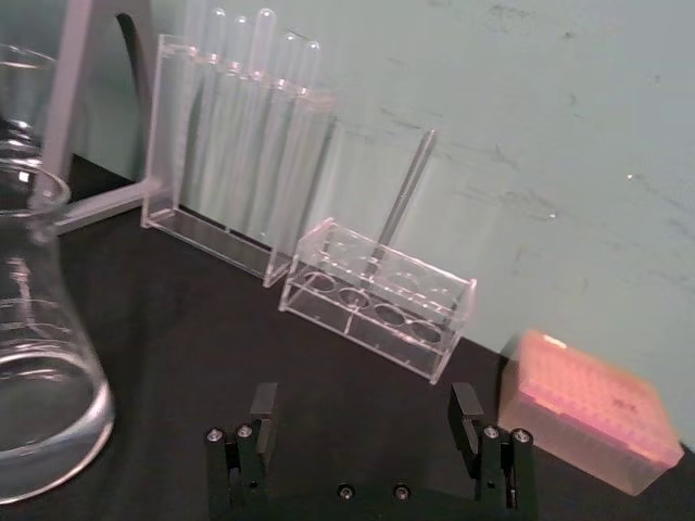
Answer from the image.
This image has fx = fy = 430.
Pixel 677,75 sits 30.5 centimeters from the camera.
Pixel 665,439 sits 31.2 centimeters from the camera.
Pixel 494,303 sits 41.8 centimeters from the camera.
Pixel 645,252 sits 35.5 centimeters from the camera.
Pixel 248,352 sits 33.7 centimeters from the camera.
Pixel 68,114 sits 34.9 centimeters from the camera.
